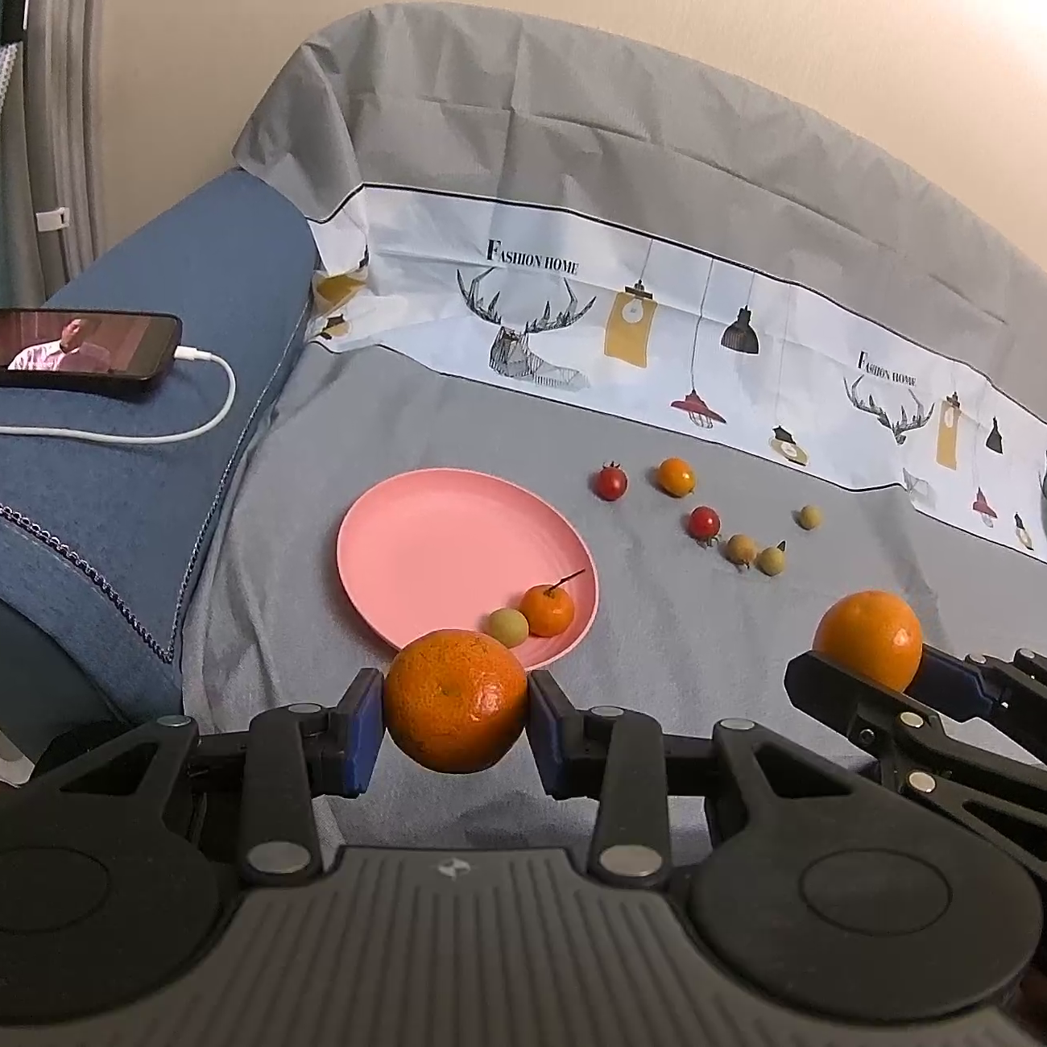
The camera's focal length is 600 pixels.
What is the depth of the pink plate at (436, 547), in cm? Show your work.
Real size ~ 20.0 cm
Edges: (336, 544), (596, 585)
Apparent size = sqrt((596 - 336)**2 + (585 - 544)**2) = 263 px
Depth = focal length * real size / apparent size = 600 * 20.0 / 263 = 45.6 cm
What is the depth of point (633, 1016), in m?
0.037
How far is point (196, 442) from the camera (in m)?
0.354
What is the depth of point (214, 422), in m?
0.319
